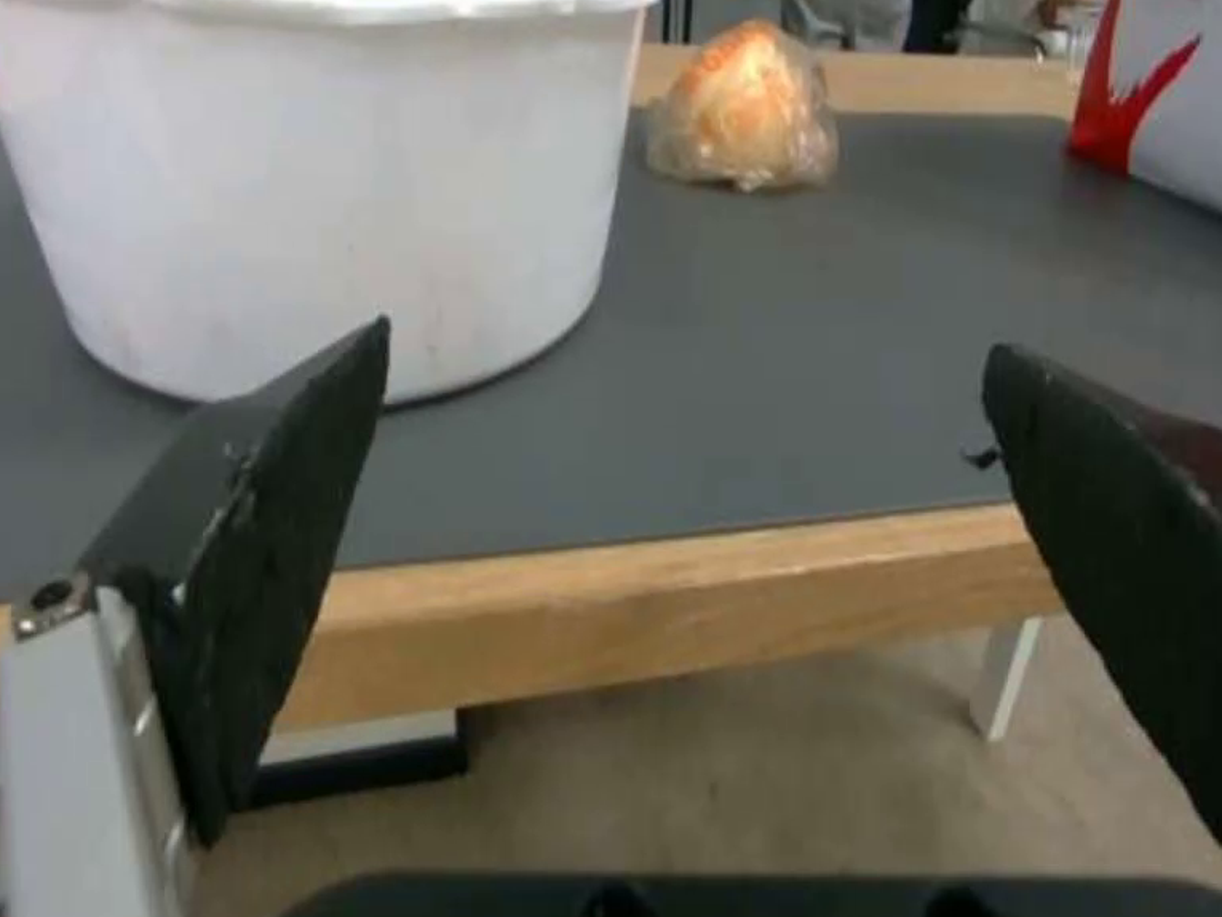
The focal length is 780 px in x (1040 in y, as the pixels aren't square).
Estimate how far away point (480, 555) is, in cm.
20.3
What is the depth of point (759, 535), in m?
0.22
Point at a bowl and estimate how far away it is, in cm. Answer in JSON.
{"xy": [304, 127], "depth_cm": 19.5}
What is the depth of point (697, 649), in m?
0.21
